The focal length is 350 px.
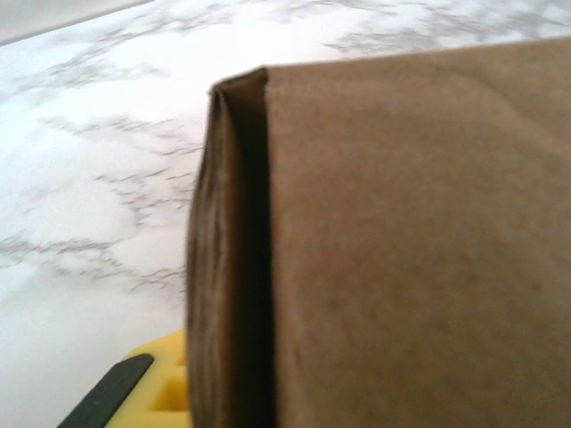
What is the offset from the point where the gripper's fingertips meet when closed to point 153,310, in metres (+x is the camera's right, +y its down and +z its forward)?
(-0.074, 0.025, 0.099)

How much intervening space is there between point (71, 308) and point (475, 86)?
22.1 centimetres

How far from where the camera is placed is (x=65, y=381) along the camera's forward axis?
18.1 cm

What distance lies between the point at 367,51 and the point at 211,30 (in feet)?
0.441

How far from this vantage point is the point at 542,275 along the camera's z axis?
50 millimetres

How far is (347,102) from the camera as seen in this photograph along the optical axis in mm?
65

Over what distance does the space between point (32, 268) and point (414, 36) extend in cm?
31.7

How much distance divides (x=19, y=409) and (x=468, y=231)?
0.228 metres

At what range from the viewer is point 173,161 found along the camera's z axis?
0.785 feet

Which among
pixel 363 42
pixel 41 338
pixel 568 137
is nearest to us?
pixel 568 137

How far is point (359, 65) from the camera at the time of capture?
70 mm

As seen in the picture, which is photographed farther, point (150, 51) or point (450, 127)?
point (150, 51)

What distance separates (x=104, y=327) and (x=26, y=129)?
0.178 meters

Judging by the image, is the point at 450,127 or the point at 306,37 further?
the point at 306,37

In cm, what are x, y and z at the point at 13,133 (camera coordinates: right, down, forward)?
(-20.8, -6.1, 26.6)

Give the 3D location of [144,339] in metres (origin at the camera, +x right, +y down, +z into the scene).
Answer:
(-0.075, 0.068, 0.187)

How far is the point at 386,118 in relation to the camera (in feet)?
0.206

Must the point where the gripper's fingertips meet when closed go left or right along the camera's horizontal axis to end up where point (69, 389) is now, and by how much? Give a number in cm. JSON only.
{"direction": "left", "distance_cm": 11.3}

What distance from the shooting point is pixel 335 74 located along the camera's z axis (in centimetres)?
6.9

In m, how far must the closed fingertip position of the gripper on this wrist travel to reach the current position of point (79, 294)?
0.162

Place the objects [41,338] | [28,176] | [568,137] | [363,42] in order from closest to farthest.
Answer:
[568,137] → [41,338] → [28,176] → [363,42]

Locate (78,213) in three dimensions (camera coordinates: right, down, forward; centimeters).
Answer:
(-13.5, 0.1, 22.8)

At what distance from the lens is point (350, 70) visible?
6.9 cm

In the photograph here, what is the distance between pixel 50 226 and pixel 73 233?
0.061 ft

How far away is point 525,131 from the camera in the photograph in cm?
6.2

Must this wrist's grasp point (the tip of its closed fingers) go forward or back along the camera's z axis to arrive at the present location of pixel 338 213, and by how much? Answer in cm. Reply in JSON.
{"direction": "back", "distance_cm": 4.1}

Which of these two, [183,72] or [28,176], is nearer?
[28,176]
